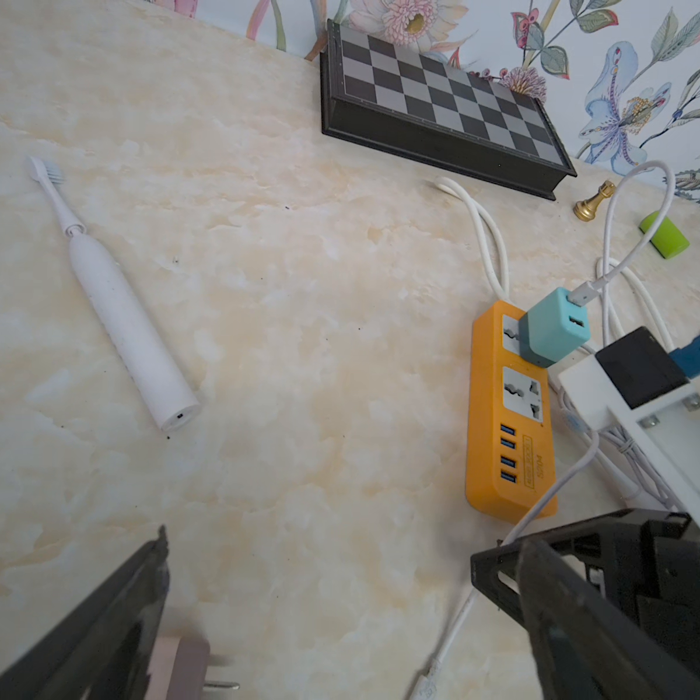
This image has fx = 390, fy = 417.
Cropping in from just one edge, from which edge, bottom or top, would the power strip survive longer than the teal adapter?

Top

Suppose you stand behind the camera facing the same way. Which shoulder, right or left, is the teal adapter farther from?

Left

After applying np.flipud to the image, which would appear higher, the power strip or the teal adapter?

The power strip

